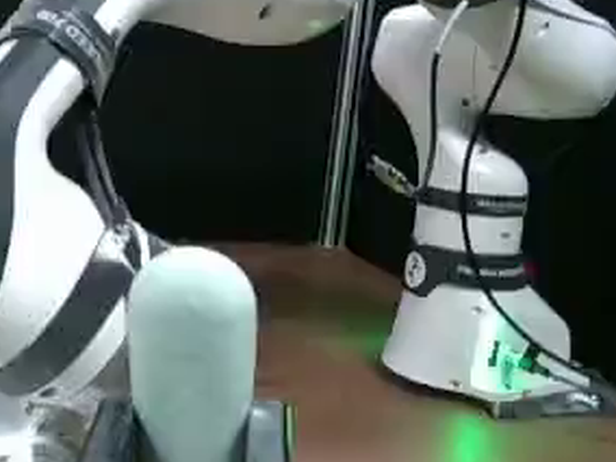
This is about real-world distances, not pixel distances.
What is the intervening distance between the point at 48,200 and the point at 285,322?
28.23 inches

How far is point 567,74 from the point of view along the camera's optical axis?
31.25 inches

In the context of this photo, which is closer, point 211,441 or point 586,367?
point 211,441

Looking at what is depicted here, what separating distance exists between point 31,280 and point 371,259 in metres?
1.13

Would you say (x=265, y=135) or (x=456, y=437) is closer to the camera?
(x=456, y=437)

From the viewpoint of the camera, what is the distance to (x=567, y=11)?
2.551 ft

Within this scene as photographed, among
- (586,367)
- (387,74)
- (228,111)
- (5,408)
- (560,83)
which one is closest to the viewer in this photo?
(5,408)

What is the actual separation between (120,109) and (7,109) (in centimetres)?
101.1

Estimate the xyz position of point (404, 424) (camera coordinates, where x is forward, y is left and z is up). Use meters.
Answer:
(0.783, -0.085, -0.173)

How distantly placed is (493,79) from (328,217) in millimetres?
719

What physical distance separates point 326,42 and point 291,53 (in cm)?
6.5

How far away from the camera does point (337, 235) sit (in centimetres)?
151.2

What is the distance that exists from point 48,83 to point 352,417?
0.51 meters

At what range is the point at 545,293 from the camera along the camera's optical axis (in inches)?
40.90

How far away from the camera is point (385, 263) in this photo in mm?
1407

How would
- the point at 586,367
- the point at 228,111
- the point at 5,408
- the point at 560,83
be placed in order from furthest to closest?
the point at 228,111, the point at 586,367, the point at 560,83, the point at 5,408

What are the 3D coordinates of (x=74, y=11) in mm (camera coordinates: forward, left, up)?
(361, 104, 97)

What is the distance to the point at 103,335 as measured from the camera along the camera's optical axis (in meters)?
0.36

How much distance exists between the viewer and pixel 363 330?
1.06 metres

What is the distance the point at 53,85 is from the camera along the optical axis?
352 millimetres

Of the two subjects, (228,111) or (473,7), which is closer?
(473,7)

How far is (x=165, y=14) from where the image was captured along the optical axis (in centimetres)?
41.2

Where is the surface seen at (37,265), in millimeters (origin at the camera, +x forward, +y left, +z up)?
(335, 109, -14)
